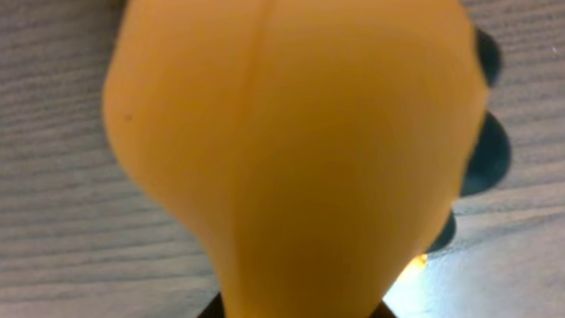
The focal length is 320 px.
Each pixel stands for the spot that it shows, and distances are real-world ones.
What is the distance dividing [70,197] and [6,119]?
0.100 ft

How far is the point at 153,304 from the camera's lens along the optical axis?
8.7cm

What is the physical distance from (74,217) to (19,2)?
0.226 ft

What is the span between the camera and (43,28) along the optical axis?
0.304 ft

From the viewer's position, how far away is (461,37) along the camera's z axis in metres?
0.09

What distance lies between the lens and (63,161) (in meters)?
0.11

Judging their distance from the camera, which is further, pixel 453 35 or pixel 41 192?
pixel 41 192

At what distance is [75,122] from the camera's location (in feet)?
0.34

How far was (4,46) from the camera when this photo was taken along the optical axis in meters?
0.10

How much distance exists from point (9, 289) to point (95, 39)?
0.357ft

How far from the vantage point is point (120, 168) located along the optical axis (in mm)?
110

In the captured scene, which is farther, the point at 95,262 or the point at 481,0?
the point at 95,262

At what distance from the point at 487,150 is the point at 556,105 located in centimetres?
2.5

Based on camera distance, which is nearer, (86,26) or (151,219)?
(86,26)

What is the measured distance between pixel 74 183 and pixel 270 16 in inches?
3.42

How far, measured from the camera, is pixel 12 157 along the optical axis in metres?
0.11

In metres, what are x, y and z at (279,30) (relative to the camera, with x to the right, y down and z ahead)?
(-0.001, -0.032, 0.081)

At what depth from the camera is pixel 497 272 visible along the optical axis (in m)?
0.13

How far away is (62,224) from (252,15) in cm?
10.1

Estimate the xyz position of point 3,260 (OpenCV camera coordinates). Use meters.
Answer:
(-0.106, 0.039, 0.125)

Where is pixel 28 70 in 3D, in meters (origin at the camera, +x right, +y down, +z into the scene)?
(-0.075, -0.026, 0.097)
